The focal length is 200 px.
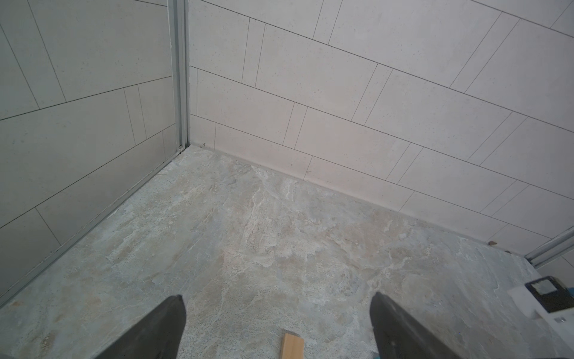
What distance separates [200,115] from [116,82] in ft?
0.727

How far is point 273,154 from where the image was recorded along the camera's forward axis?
1.979ft

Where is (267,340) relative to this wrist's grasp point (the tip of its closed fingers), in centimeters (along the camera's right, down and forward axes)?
(-1.7, 14.9, 18.6)

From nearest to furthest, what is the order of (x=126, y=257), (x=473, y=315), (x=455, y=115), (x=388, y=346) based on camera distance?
(x=388, y=346) < (x=126, y=257) < (x=473, y=315) < (x=455, y=115)

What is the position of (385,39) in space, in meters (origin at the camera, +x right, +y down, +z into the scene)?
(0.222, -0.290, 0.418)

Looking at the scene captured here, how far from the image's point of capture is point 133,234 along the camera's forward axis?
0.342 metres

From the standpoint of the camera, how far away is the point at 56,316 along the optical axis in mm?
244

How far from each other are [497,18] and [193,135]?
0.724 m

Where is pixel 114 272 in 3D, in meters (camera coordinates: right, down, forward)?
(-0.241, 0.116, 0.293)

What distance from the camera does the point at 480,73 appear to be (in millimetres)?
425

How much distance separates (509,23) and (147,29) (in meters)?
0.691

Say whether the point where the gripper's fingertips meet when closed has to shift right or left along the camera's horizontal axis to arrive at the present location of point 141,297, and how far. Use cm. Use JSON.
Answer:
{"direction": "left", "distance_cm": 19.2}

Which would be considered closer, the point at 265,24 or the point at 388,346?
the point at 388,346

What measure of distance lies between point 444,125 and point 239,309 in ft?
1.947

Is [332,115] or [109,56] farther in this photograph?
[332,115]

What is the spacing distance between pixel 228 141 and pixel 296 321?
1.543 ft

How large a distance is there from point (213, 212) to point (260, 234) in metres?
0.109

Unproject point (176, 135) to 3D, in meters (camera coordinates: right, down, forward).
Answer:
(-0.293, -0.140, 0.571)

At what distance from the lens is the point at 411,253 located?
486 millimetres

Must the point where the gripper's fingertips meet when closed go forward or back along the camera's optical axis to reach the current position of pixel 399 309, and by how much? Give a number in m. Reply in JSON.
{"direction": "back", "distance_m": 0.018}

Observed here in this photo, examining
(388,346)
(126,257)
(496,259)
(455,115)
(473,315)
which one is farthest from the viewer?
(496,259)

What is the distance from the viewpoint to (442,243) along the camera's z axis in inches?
21.70

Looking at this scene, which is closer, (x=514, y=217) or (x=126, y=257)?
(x=126, y=257)

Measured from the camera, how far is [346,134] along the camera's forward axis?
54.0cm

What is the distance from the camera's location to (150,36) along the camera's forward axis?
40.3cm

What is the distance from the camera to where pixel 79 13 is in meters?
0.281

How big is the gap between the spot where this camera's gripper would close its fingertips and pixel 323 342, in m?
0.270
